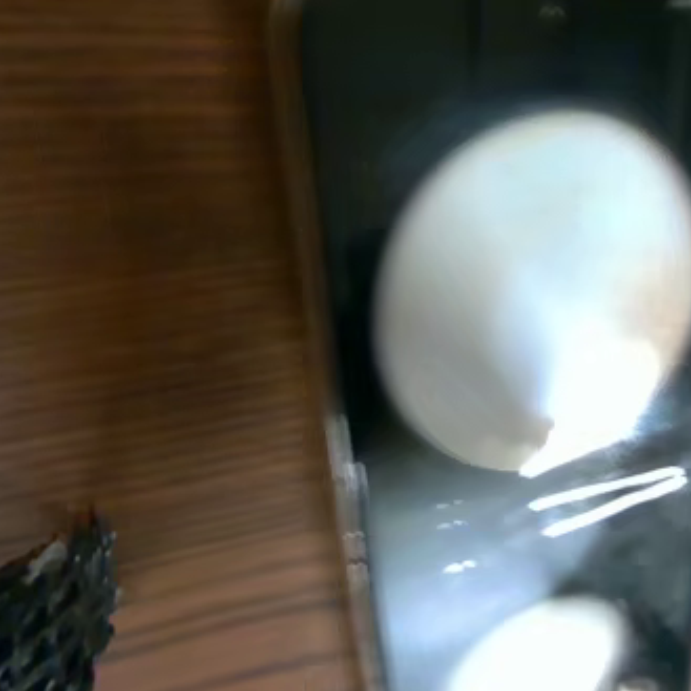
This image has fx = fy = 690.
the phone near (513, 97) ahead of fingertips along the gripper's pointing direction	24 mm
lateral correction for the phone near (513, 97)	right
